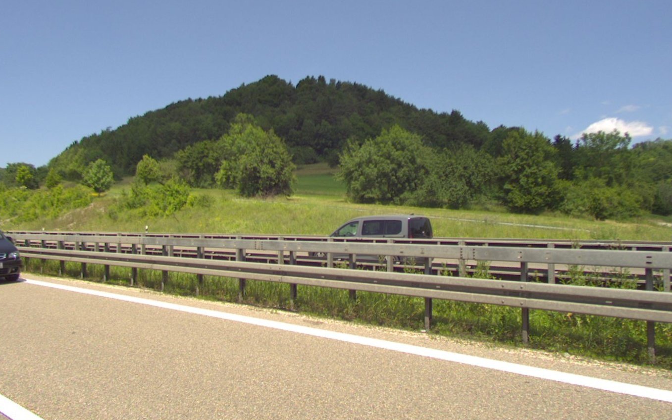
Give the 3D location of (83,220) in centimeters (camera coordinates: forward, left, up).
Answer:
(6198, 3310, -134)

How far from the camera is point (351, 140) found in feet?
229

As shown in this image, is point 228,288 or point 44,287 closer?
point 228,288

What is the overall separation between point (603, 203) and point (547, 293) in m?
59.6

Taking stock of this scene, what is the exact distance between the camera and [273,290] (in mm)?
9170

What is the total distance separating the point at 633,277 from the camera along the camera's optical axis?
22.5 ft

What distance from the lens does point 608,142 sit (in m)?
63.6

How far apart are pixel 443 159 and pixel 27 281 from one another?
5752cm

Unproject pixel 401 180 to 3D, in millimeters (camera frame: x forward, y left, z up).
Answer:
(63554, -8126, 3690)

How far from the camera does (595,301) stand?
578 cm

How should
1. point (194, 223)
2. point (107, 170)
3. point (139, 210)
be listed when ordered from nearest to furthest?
point (194, 223) → point (139, 210) → point (107, 170)

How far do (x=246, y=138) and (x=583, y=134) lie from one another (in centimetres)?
4527

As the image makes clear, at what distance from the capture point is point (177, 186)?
5579 centimetres

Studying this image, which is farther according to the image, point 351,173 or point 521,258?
point 351,173

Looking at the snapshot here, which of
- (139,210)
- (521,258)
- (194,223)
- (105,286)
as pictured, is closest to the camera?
(521,258)

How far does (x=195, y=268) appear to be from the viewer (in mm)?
9924

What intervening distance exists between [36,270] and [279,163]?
5411 cm

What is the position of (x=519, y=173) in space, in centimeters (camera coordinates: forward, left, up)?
(6188, -2193, 426)

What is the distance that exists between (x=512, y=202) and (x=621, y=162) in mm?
14484

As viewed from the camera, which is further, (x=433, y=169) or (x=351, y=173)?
(x=351, y=173)

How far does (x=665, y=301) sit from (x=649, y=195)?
65.1m

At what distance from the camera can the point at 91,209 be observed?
67.3 metres

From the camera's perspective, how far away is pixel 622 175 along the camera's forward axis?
6308 cm
